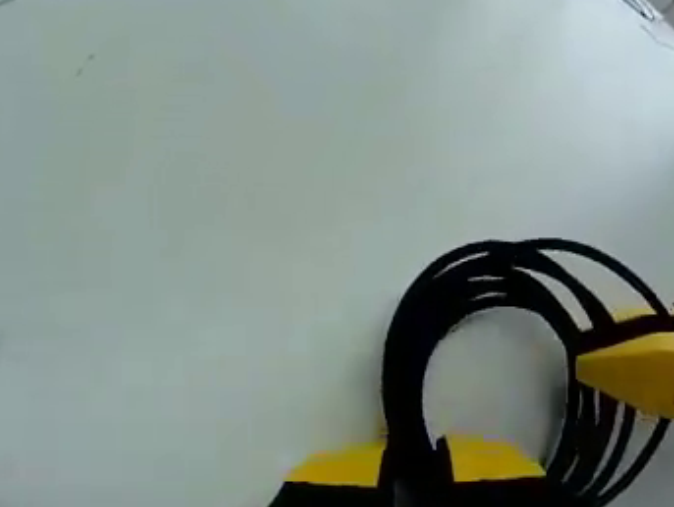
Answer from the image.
[request] Report the point-to-point distance between the white bench at pixel (268, 105) and the surface at (380, 283). Answer in centimeters. Number only.
[reply] 9.5
[request] ok so the surface at (631, 103) and the white bench at pixel (268, 105), which one is further away from the camera in this shot
[reply] surface at (631, 103)
[request] How far apart, point to point, are the surface at (631, 103) and the surface at (73, 360), in centimeters? Number only.
[reply] 48.4
[request] What's the range from the camera to the surface at (380, 283), in centimeters? Number only.
[reply] 15.0
[request] Between the surface at (338, 168) and the surface at (594, 338), what's the distance, in centimeters? Number only.
[reply] 12.3
